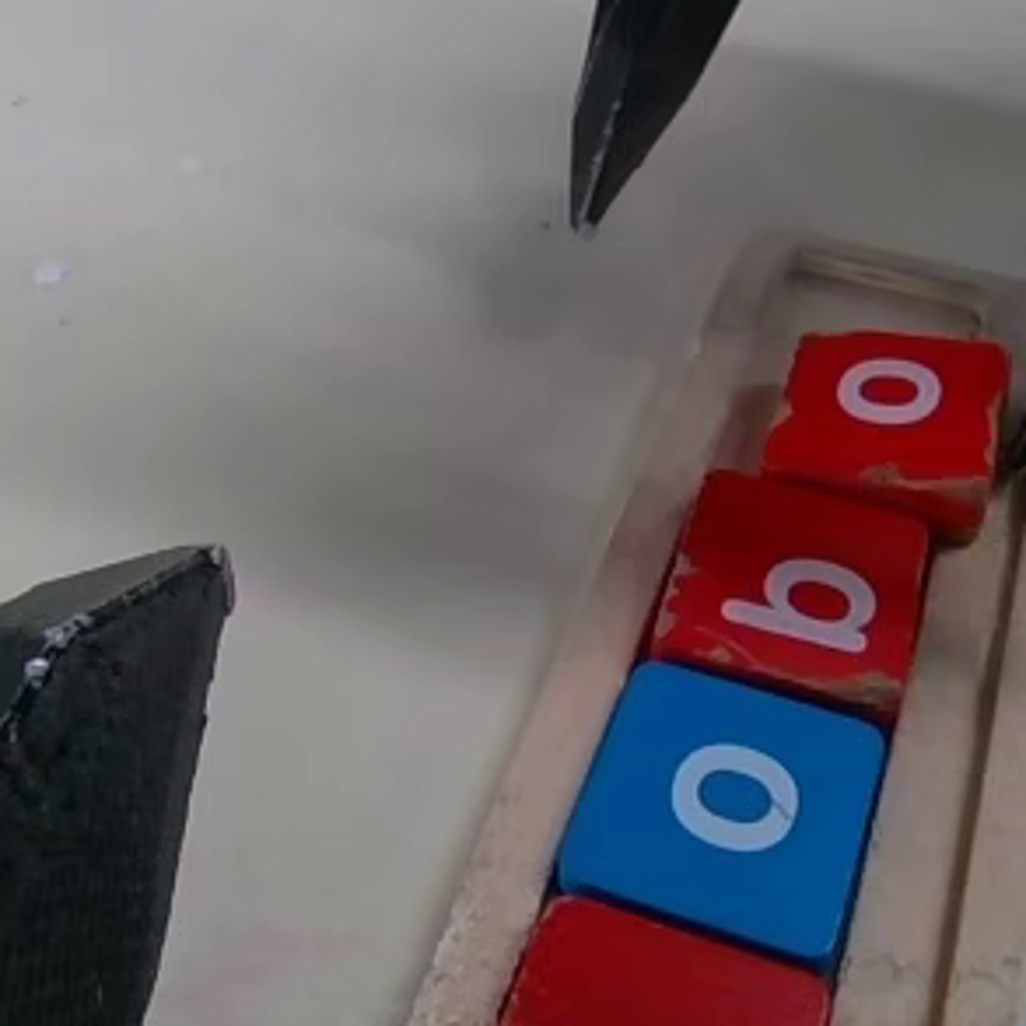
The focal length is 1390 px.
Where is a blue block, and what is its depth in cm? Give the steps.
Pixel: (723, 817)
Edges: (592, 769), (863, 852)
Span in pixels = sqrt((863 - 592)**2 + (852 - 769)**2) = 283 px
True span ~ 3.1 cm
Depth = focal length * true span / span in pixels = 1390 * 3.1 / 283 = 15.2 cm
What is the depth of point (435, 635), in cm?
17.8
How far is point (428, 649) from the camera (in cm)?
17.7
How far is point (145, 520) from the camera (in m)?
0.189
